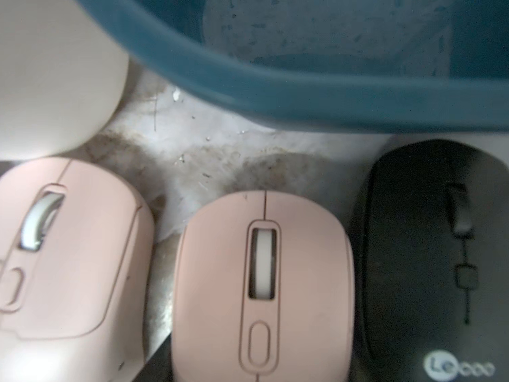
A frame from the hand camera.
Operator: Lateral offset direction of the black mouse at [446, 268] relative to the TCP: left or right?
Robot: Right
Operator: The black mouse at [446, 268] — depth? A rough figure will do.
Robot: Approximately 0.07 meters
Operator: Looking through the gripper camera, what's the vertical distance between the gripper's aim line and the black mouse at [446, 268]? A rough figure will do.
Robot: Up by 0.04 meters
